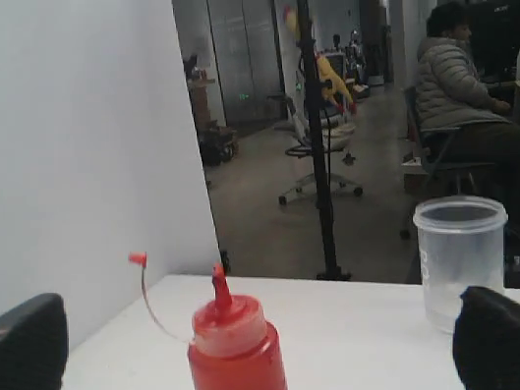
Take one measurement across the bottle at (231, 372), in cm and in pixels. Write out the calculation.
True size ≈ 6.6 cm
Edges: (193, 379), (282, 363)
Size in the image = √((282 − 193)² + (379 − 363)²) = 90 px
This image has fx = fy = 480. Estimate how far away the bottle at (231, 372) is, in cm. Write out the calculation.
Distance from the camera = focal length × true size / size in the image = 480 × 6.6 / 90 = 35.2 cm
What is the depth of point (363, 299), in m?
0.704
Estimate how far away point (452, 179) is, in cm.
301.6
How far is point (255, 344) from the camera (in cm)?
33.7
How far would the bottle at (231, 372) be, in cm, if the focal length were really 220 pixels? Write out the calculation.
Distance from the camera = focal length × true size / size in the image = 220 × 6.6 / 90 = 16.1 cm
